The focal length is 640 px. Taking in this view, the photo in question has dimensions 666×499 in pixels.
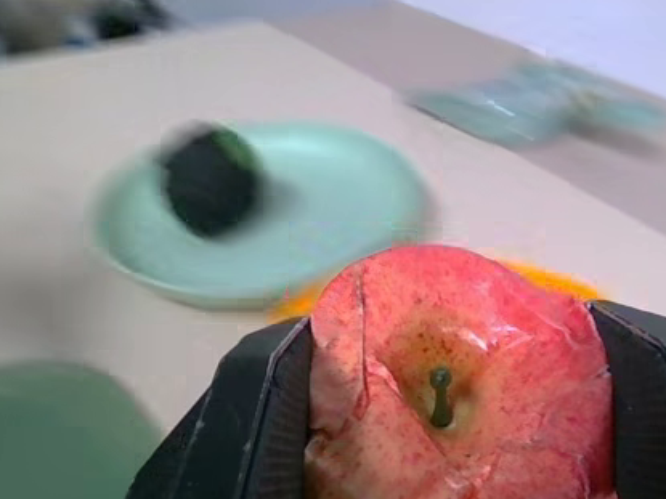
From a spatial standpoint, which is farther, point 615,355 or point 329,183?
point 329,183

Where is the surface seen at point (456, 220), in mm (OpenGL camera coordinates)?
(78, 18, -397)

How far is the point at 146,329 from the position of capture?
1.072ft

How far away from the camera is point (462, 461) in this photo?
8.0 cm

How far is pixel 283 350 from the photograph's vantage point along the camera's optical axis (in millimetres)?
81

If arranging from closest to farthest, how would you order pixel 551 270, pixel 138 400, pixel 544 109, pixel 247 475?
1. pixel 247 475
2. pixel 138 400
3. pixel 551 270
4. pixel 544 109

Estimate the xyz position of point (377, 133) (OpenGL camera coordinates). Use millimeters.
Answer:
(36, 90, -507)

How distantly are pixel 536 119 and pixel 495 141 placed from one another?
4.6cm

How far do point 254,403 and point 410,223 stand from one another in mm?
326

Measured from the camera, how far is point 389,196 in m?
0.40

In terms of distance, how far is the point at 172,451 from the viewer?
0.219 ft

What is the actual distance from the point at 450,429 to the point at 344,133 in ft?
1.25

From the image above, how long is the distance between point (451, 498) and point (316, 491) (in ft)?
0.06

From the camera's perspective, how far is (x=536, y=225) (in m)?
0.39

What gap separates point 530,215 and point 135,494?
369 millimetres

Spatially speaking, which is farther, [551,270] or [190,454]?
[551,270]

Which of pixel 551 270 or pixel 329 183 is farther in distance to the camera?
pixel 329 183

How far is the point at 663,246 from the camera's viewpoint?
1.202 ft

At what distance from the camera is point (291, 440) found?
76mm

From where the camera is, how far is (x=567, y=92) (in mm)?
530

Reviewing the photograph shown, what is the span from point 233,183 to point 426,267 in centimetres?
29.1

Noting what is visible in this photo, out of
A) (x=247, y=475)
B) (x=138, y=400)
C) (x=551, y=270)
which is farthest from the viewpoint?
(x=551, y=270)

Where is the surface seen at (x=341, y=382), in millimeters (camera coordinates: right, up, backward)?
(1, -18, -86)
